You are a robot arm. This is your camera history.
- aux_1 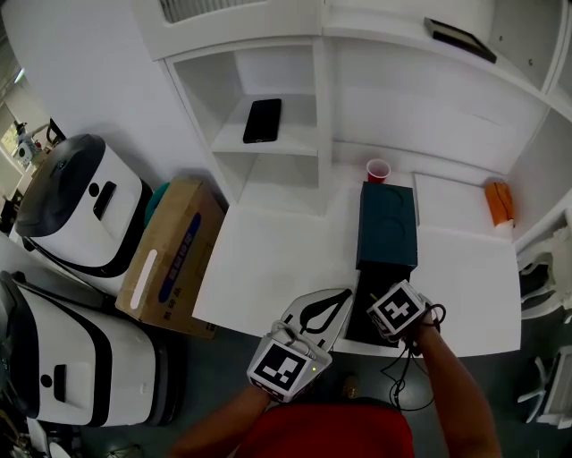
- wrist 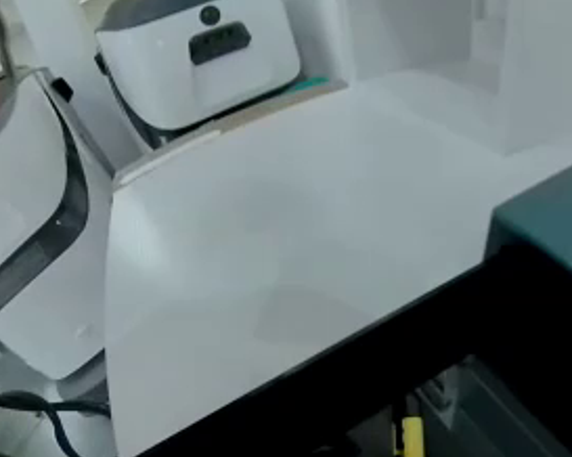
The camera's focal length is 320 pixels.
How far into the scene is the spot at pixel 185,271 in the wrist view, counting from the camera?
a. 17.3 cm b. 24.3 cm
b

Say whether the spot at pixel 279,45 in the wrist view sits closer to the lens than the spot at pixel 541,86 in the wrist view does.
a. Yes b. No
b

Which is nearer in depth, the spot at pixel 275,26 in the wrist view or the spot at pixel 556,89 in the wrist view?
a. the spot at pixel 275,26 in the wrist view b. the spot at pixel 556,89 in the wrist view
b

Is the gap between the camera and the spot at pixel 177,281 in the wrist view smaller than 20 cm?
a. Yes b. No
b

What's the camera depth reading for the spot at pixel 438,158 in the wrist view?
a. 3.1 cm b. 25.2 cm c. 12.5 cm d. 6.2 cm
b

